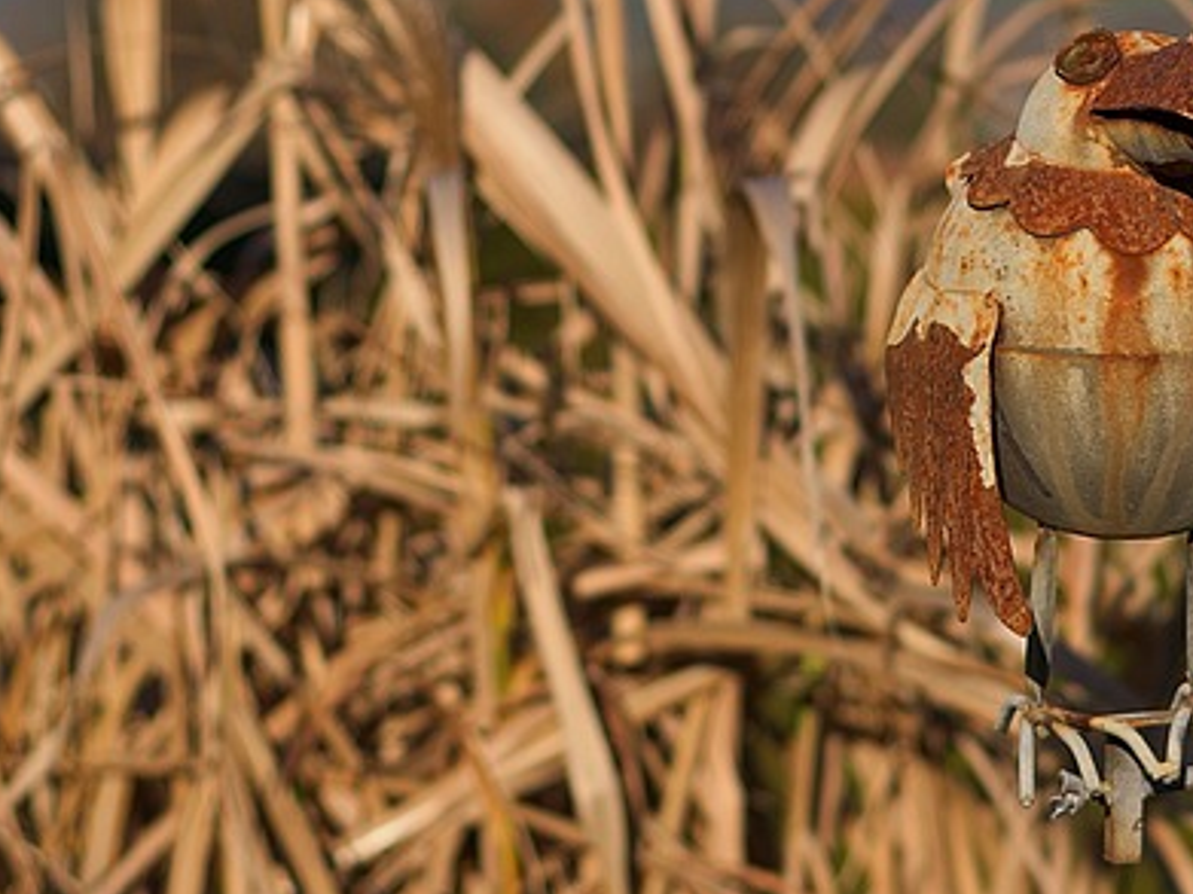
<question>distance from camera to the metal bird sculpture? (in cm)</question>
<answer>97.4cm</answer>
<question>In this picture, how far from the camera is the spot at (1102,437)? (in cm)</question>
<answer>98.3cm</answer>
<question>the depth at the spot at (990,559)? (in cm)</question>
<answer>100.5cm</answer>
